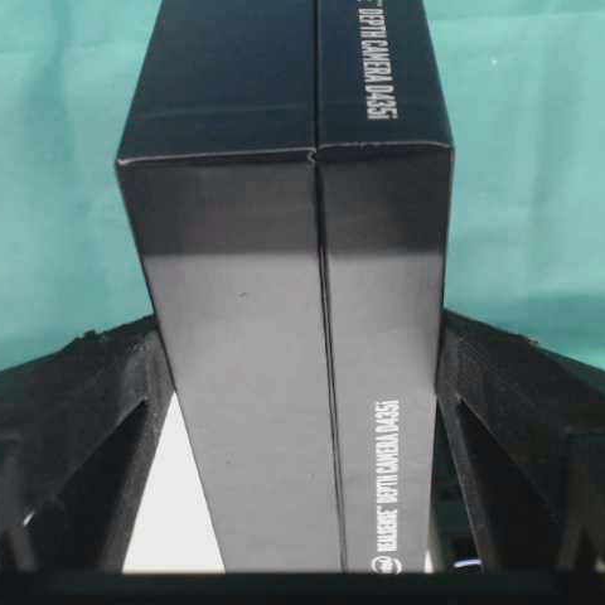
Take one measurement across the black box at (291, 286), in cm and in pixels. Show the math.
True size: about 4.8 cm
Opposite edges: (149, 286), (441, 286)
Size in pixels = 441 - 149 = 292 px
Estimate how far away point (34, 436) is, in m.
0.096
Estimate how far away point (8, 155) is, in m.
0.450
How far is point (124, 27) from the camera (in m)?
0.417
